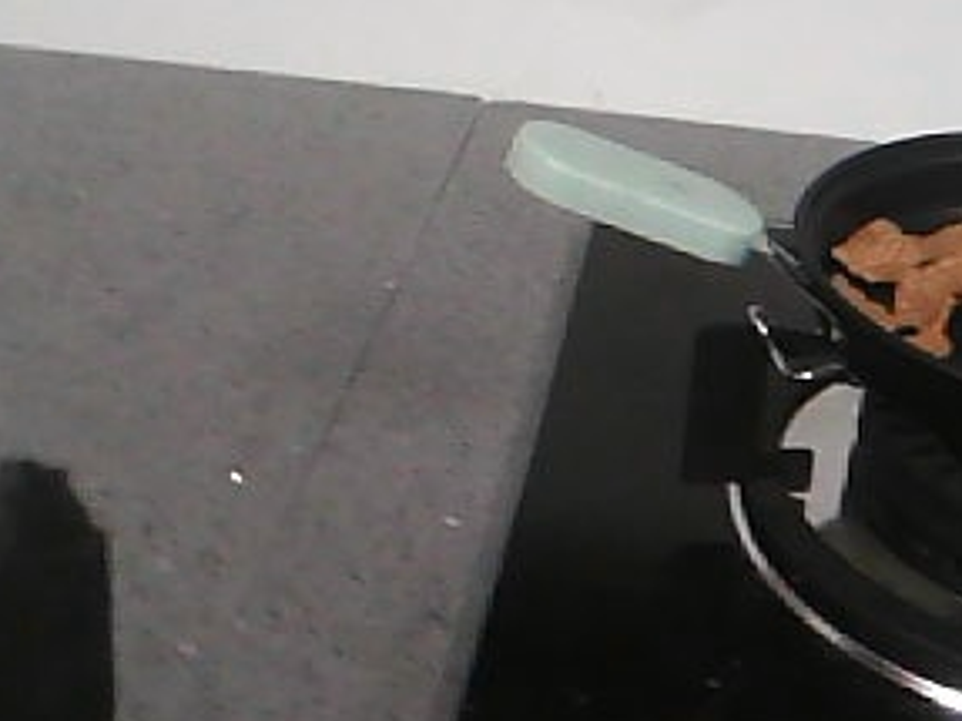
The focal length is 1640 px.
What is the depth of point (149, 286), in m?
0.547
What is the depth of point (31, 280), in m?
0.542
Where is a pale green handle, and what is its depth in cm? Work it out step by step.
Location: (598, 179)
Endpoints: (510, 147), (763, 237)
Span in the image = sqrt((763 - 510)^2 + (237 - 147)^2) = 269 px
Physical span: about 6.4 cm
Depth = focal length * physical span / span in the image = 1640 * 6.4 / 269 = 39.0 cm
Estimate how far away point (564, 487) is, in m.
0.468
